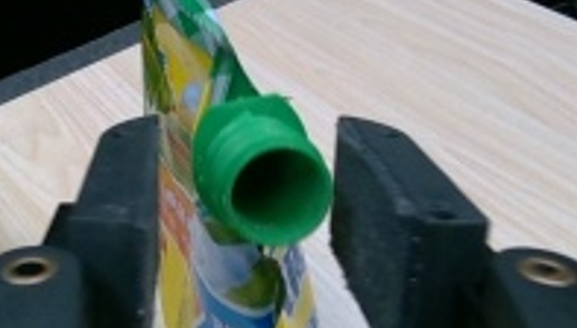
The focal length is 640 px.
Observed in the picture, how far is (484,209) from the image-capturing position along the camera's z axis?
1.125 ft

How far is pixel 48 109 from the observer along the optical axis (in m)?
0.381

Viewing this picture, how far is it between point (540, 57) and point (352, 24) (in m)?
0.123

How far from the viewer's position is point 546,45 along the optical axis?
1.479 feet

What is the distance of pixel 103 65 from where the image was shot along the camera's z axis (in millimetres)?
414

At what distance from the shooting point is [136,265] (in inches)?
2.88

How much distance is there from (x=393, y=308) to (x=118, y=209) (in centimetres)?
3.6

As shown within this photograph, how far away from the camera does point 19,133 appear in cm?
36.4

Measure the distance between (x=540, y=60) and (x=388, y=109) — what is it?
116 millimetres

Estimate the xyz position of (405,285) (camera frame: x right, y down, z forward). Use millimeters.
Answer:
(13, 14, 79)

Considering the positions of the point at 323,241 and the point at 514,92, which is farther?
the point at 514,92

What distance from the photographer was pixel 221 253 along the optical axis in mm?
130

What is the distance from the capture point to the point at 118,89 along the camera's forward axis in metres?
0.398

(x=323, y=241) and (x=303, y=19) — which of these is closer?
(x=323, y=241)

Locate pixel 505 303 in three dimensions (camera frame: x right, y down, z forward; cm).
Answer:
(2.2, 1.4, 7.0)

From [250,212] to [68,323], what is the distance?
0.045 metres

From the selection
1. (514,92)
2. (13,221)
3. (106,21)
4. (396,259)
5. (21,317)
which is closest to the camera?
(21,317)
